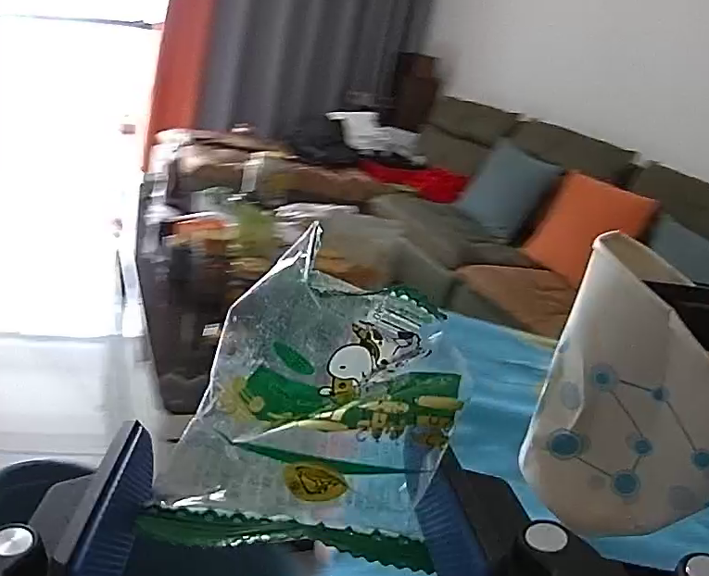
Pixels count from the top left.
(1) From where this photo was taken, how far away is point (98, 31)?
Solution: roughly 3.19 m
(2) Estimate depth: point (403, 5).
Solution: roughly 3.71 m
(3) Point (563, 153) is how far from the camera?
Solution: roughly 2.37 m
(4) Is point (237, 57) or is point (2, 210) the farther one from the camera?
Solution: point (237, 57)
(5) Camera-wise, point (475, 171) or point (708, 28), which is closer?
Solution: point (708, 28)
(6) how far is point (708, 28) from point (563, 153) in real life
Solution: roughly 0.91 m
